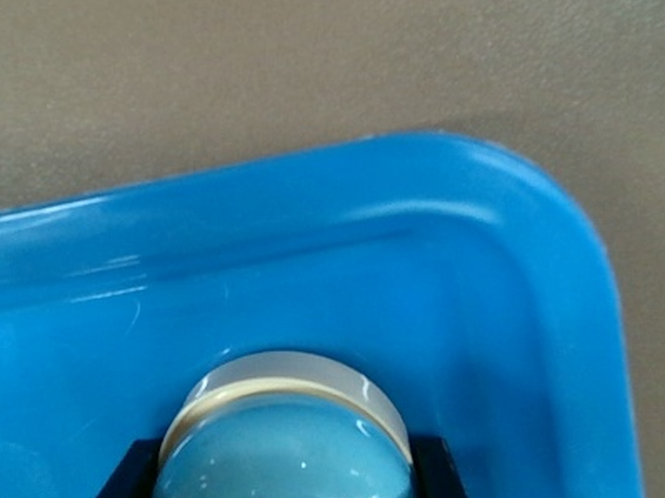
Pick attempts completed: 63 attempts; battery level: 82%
So how far away from us is the tray at (492, 262) in this picture, in cm? Number only.
Answer: 12.8
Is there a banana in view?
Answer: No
From the camera's point of view, is the light blue dome bell at (284, 495) more than 20 cm away? Reply YES or NO.
Answer: NO
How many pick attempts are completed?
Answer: 63 attempts
Estimate the true distance between the spot at (302, 395) and the spot at (535, 312). Measure in cm. Number only.
Answer: 5.1
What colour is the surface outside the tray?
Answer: Brownish grey
Could you estimate how far the spot at (540, 79) is from the camera, in cm? Number only.
Answer: 13.8
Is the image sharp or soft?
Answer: Soft and slightly blurry
